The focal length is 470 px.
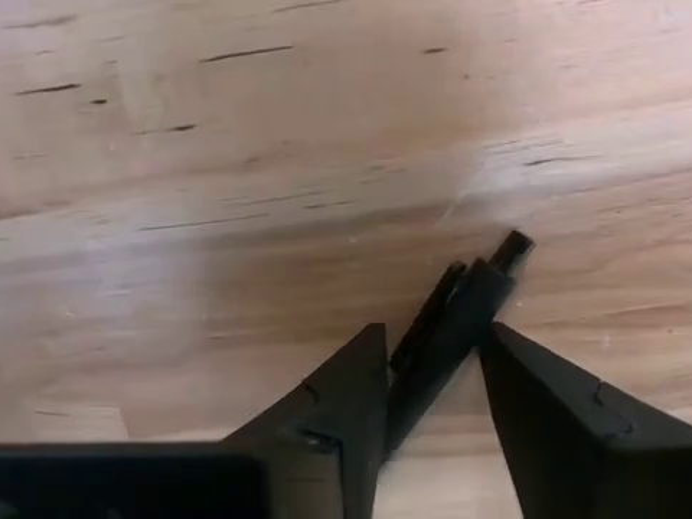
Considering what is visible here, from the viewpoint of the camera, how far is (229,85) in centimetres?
10.3

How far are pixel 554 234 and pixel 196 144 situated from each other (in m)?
0.08

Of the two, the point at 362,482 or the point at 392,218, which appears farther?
the point at 392,218

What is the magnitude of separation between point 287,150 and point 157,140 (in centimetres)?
2.9

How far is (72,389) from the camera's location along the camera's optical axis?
12.4cm

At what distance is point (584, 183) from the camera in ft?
0.31

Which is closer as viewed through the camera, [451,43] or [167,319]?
[451,43]

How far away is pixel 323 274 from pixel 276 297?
0.50 inches

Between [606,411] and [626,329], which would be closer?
[606,411]

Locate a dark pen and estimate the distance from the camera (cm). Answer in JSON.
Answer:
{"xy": [454, 312], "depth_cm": 10.1}

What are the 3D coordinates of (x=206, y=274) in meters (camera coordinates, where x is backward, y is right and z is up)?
(-0.112, -0.032, -0.004)

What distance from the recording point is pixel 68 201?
11.4 cm

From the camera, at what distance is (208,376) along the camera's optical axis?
0.386 ft

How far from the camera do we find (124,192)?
11.1cm

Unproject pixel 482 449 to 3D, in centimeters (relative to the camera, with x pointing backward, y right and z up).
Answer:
(-11.0, 3.3, -4.6)

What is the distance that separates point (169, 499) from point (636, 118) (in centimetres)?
10.2

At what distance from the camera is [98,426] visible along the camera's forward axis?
125 mm

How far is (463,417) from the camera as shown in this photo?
4.29 inches
